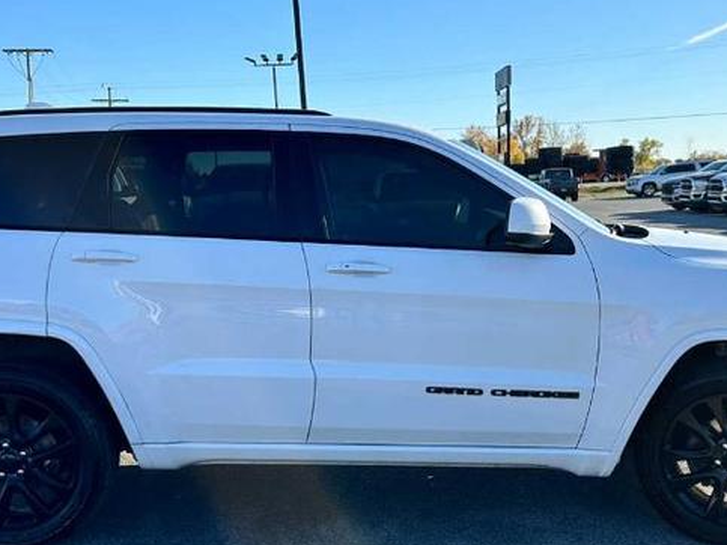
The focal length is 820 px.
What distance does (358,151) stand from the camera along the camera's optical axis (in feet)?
12.1

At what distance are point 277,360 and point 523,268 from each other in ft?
3.67

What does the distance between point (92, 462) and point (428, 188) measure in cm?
193

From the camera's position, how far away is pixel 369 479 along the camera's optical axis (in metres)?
4.51

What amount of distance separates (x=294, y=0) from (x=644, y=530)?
21.9m

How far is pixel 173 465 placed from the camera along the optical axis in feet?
12.0

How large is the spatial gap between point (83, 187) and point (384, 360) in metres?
1.53

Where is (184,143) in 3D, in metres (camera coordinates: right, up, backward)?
(-0.80, 0.57, -3.71)

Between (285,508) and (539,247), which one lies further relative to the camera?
(285,508)

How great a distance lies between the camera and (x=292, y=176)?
3649 millimetres

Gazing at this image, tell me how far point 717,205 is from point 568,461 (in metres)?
27.0

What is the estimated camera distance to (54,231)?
358cm

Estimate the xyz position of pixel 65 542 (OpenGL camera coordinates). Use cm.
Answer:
(-140, -127, -375)

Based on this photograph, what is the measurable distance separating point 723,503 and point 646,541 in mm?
381

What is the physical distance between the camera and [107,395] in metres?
3.55

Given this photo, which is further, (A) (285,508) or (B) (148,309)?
(A) (285,508)

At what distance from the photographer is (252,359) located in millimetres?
3507

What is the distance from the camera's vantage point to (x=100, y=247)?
11.6 ft

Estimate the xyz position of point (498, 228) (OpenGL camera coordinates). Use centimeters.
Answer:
(58, 19, -355)

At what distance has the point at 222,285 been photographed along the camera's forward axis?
11.4 ft
